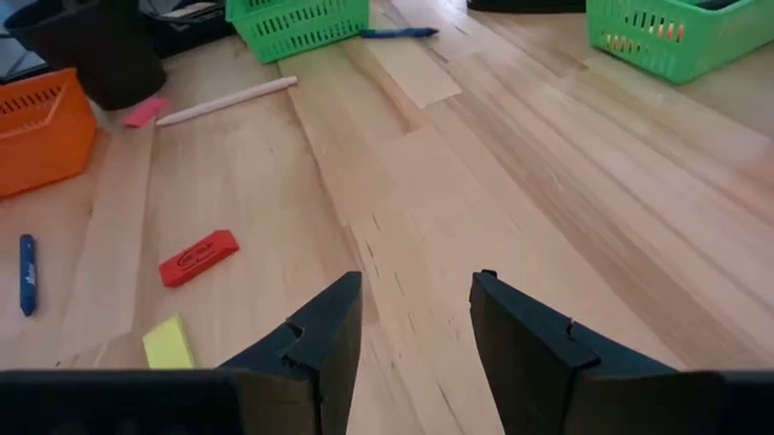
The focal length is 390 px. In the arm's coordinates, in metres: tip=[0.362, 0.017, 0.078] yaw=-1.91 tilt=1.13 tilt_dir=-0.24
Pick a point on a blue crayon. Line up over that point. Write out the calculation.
Blue crayon: pixel (28, 273)
Spot straight below the gripper: (450, 397)
Offset right in the image ≈ -0.284 m
Offset up in the image ≈ 0.099 m
Image right, in the arm's axes = (cos(yaw), sin(yaw)) = (cos(-1.91), sin(-1.91)) = (-0.333, -0.943)
Image up, in the arm's axes = (-sin(yaw), cos(yaw)) = (0.943, -0.333)
Move = offset right * image right + offset up * image up = -0.284 * (-0.333, -0.943) + 0.099 * (0.943, -0.333) = (0.188, 0.235) m
Goal = tip + move = (0.362, 0.017) + (0.188, 0.235) = (0.550, 0.252) m
Length of the move = sqrt(0.188^2 + 0.235^2) = 0.301 m
Lined up before moving (within 0.02 m)? 0.301 >= 0.02, so no
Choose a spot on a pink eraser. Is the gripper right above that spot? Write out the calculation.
Pink eraser: pixel (149, 108)
Spot straight below the gripper: (450, 397)
Offset right in the image ≈ -0.283 m
Offset up in the image ≈ 0.312 m
Image right, in the arm's axes = (cos(yaw), sin(yaw)) = (cos(-1.91), sin(-1.91)) = (-0.333, -0.943)
Image up, in the arm's axes = (-sin(yaw), cos(yaw)) = (0.943, -0.333)
Move = offset right * image right + offset up * image up = -0.283 * (-0.333, -0.943) + 0.312 * (0.943, -0.333) = (0.388, 0.163) m
Goal = tip + move = (0.362, 0.017) + (0.388, 0.163) = (0.750, 0.180) m
Length of the move = sqrt(0.388^2 + 0.163^2) = 0.421 m
Lined up (within 0.02 m)? 0.421 >= 0.02, so no
